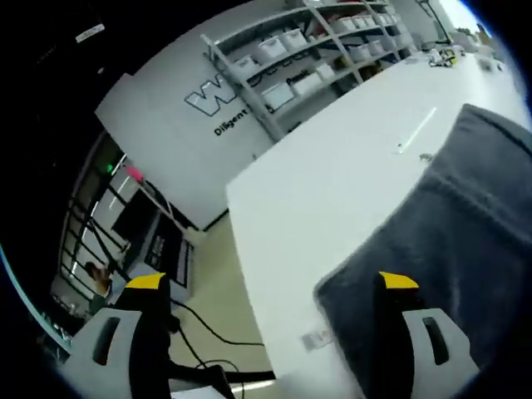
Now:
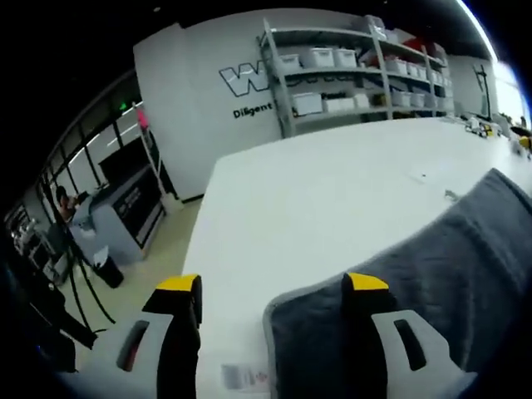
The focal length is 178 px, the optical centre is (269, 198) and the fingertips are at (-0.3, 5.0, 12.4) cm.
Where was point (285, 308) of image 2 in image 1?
[324, 287]
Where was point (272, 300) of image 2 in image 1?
[315, 285]
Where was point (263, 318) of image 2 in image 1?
[313, 299]
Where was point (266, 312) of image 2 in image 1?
[313, 294]
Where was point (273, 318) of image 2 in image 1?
[319, 296]
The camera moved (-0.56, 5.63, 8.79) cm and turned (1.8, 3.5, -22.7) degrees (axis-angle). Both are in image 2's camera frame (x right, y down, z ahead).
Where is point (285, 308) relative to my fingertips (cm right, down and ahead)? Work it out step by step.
Match in image 1: (324, 287)
Lens distortion: significant, but it mostly cancels in the depth
Without the rotation = (324, 287) rotated by (-1.8, -3.5, 22.7) degrees = (274, 305)
Parallax in x = 274 − 285 = -11 px
Pixels from centre = 274 − 269 = 5 px
Depth = (focal length × move right − pixels from centre × move ahead) ÷ parallax = (178 × (-0.56) − 5 × 8.79) ÷ (-11) = (-99.68 − 43.95) ÷ (-11) = -143.63 ÷ (-11) = 13.1 cm
Right of the camera ≈ 1.4 cm
Down from the camera ≈ 9.4 cm
Offset = (right, down, depth) − fingertips = (1.4, 9.4, 13.1) − (-0.3, 5.0, 12.4) = (1.7, 4.4, 0.7) cm
Between the fingers? no
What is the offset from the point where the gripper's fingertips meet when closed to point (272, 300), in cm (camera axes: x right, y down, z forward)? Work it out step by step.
Match in image 1: (315, 285)
Lens distortion: too large to triangulate
Depth by eye ≈ 15.2 cm
Right of the camera ≈ 0.3 cm
Down from the camera ≈ 9.9 cm
Offset = (right, down, depth) − fingertips = (0.3, 9.9, 15.2) − (-0.3, 5.0, 12.4) = (0.6, 4.9, 2.8) cm
Between the fingers? no
